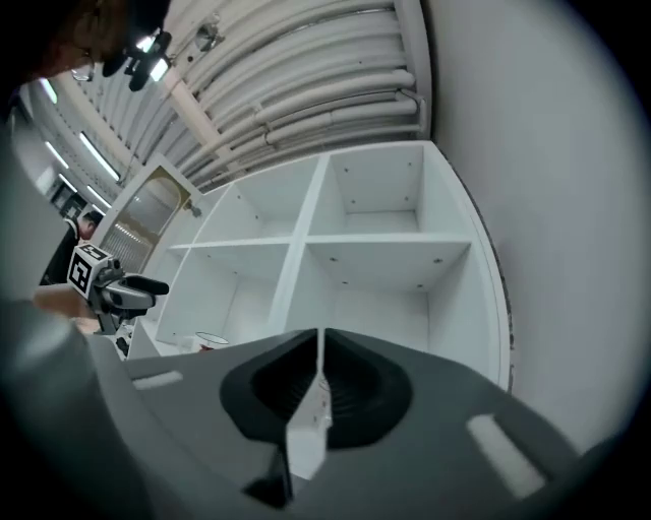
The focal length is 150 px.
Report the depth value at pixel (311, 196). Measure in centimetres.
32.4 cm.
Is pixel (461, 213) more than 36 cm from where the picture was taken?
No.
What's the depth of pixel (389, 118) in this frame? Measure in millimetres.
726 mm.
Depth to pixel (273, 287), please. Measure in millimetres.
546 mm.
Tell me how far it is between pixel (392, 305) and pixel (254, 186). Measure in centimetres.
66.6 cm.
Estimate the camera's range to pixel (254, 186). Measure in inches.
22.9 in.
